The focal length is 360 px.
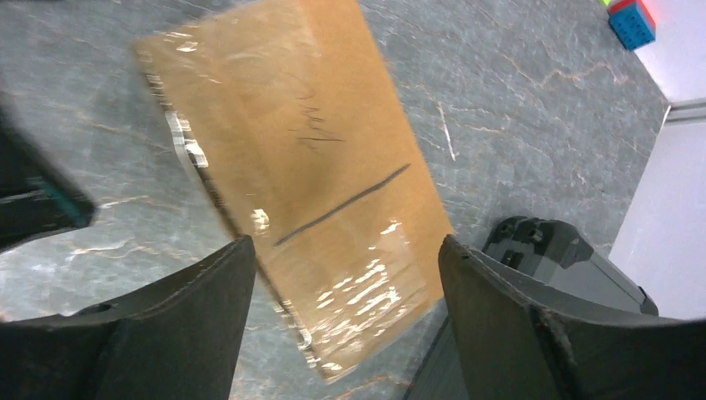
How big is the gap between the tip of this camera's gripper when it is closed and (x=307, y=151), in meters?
0.058

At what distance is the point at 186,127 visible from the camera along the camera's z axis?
160 millimetres

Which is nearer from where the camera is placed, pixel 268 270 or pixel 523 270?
pixel 268 270

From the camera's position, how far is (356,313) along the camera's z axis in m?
0.201

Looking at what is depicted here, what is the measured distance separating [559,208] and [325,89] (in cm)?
45.2

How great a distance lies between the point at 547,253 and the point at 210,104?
1.145 feet

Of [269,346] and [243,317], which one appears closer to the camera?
[243,317]

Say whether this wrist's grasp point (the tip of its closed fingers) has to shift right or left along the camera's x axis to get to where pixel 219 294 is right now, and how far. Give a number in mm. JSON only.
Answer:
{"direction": "left", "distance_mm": 38}

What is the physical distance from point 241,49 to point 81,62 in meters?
0.190

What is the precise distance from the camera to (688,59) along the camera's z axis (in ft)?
1.800

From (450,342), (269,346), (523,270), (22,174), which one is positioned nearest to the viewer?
(22,174)

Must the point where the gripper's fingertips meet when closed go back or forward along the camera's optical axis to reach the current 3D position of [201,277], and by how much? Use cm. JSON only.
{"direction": "back", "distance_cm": 5.2}

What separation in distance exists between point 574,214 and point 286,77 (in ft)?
1.651

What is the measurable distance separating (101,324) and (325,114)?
145 millimetres

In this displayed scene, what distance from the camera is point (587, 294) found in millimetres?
382

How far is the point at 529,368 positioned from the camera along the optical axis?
7.6cm

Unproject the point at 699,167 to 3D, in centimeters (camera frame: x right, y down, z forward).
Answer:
(54.7, -5.2, 56.1)

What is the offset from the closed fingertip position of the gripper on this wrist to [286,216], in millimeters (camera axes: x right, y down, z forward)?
(-31, -9, 32)

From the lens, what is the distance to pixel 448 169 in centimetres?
42.0

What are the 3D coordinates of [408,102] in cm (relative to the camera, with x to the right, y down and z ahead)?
(6.2, -10.8, 39.1)

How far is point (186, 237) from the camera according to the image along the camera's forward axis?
309 millimetres

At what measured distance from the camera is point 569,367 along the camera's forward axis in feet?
0.202

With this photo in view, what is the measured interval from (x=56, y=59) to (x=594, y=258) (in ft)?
1.704

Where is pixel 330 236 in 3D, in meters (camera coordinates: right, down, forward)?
(-0.011, 0.019, 0.192)

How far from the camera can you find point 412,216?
21.1 cm

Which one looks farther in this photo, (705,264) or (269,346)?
(705,264)

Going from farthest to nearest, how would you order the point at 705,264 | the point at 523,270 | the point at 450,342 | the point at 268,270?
1. the point at 705,264
2. the point at 450,342
3. the point at 523,270
4. the point at 268,270
